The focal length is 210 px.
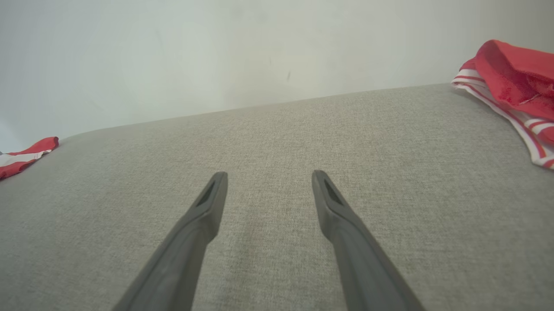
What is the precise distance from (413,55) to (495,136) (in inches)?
11.96

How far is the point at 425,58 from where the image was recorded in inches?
14.82

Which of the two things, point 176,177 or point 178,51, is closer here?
point 176,177

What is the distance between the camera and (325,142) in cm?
18.9

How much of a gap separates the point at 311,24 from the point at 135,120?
0.529 metres

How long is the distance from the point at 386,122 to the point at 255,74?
1.120 feet

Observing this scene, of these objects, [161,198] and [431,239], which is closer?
[431,239]

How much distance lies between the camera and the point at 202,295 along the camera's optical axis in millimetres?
107

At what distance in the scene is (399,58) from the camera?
0.386 meters

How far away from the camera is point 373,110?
0.224 m

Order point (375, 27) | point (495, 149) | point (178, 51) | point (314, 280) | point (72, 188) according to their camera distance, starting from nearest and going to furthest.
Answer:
point (314, 280)
point (495, 149)
point (72, 188)
point (375, 27)
point (178, 51)

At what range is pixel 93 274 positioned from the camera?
0.427 feet

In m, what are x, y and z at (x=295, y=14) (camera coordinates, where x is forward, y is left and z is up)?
(0.378, -0.031, 0.288)

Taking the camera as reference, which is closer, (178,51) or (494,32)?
(494,32)

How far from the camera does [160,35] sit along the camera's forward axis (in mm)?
444

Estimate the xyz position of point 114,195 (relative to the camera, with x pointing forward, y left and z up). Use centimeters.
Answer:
(19.1, 15.2, -2.3)

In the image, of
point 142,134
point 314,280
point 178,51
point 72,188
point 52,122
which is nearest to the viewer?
point 314,280

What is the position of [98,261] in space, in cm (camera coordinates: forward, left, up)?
(13.8, 12.3, -6.2)

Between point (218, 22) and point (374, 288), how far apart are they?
502mm

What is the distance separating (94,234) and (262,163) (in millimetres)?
143

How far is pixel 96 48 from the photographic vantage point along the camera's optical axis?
488 millimetres

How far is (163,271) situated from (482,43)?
0.544m

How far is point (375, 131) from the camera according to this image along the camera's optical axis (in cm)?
18.9
